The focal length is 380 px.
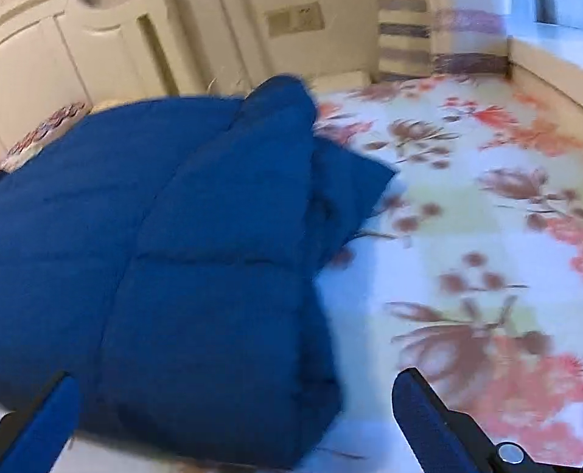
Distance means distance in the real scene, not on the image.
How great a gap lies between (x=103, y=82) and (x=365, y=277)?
1346 millimetres

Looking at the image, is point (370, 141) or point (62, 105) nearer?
point (370, 141)

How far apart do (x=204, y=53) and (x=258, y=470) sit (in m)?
1.254

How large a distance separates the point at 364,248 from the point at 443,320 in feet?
0.226

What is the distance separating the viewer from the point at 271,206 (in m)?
0.194

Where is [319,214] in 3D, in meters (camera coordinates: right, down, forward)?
(0.016, -0.013, 0.219)

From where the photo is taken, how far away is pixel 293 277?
0.161 metres

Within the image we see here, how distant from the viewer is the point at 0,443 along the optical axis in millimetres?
54

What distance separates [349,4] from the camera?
0.988m

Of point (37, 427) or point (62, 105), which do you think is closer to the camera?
point (37, 427)

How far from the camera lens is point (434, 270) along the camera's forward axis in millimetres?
197

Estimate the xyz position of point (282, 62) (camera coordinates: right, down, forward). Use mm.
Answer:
(-13, -565, 1133)

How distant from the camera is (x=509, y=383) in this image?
0.443 feet

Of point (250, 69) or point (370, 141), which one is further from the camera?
point (250, 69)

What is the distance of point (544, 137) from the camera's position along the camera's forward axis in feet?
0.959

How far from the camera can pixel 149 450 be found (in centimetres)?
14.3

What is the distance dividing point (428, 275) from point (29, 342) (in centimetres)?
21.5
